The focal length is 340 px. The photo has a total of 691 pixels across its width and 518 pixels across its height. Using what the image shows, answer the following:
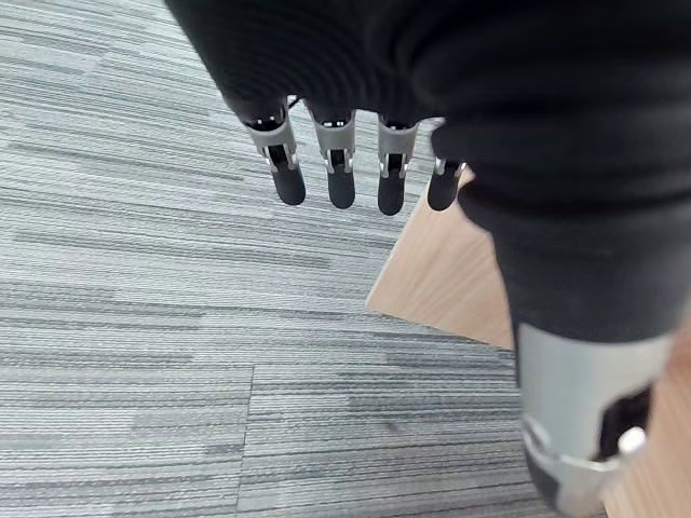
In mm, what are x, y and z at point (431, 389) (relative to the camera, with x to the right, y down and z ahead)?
(118, 166, 515)

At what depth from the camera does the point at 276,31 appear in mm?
64

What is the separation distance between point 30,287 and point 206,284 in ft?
0.682

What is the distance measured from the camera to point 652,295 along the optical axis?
5.4 centimetres

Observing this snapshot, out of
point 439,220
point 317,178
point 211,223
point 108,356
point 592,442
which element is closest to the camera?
point 592,442

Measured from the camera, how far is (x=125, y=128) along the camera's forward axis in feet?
2.119

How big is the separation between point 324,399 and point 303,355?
6.8cm

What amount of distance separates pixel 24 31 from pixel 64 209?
0.579 metres

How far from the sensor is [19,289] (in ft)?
1.407

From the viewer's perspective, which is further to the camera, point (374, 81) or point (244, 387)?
point (244, 387)

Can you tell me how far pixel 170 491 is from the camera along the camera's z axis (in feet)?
1.175

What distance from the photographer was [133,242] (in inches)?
20.19

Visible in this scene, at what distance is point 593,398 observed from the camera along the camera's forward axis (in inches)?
2.59

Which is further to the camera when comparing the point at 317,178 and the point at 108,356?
the point at 317,178

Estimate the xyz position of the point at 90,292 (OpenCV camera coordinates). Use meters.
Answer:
(-0.350, 0.017, 0.451)

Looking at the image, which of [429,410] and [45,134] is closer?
[429,410]

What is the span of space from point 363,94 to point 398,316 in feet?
1.503

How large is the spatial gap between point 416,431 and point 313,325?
20.9 cm

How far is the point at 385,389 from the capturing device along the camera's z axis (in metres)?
0.493

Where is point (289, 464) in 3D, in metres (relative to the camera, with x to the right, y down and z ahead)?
(-0.076, 0.218, 0.402)

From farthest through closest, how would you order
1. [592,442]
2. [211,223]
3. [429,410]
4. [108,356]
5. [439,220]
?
[211,223], [429,410], [108,356], [439,220], [592,442]

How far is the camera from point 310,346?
0.496 m

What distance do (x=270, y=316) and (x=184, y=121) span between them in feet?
1.616
